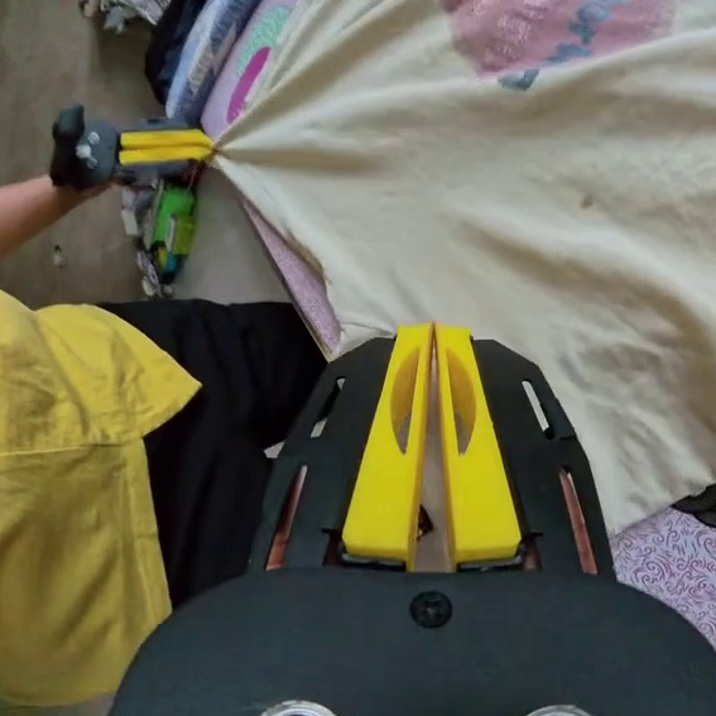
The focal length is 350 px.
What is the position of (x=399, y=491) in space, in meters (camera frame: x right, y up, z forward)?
(0.008, -0.027, 0.070)

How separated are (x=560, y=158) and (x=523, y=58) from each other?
0.08 meters

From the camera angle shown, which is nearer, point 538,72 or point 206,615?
point 206,615

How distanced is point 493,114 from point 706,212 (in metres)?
0.14

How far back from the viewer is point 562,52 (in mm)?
144

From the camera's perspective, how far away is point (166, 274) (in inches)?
118.43

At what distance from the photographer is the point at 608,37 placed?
122 mm

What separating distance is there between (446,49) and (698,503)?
0.34m

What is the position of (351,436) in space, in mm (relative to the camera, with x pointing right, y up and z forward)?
(-2, -18, 83)

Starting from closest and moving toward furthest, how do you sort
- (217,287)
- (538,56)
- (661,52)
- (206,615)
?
1. (206,615)
2. (661,52)
3. (538,56)
4. (217,287)

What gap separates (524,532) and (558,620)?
20 mm

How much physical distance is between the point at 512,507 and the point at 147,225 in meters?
3.59

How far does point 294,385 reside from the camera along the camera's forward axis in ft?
1.44

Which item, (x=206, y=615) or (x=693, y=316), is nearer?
(x=206, y=615)

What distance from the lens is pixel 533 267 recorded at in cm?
17.5

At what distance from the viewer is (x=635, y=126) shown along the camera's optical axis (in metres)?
0.12

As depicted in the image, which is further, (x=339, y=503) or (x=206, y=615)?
(x=339, y=503)

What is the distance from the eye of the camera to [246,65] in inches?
18.52

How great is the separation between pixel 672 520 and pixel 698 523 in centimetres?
1.7

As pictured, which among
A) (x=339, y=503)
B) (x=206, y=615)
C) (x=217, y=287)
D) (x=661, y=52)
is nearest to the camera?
(x=206, y=615)

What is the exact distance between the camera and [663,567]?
13.8cm

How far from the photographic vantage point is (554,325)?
171 millimetres

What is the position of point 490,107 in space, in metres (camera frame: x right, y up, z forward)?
(0.077, 0.157, 0.178)
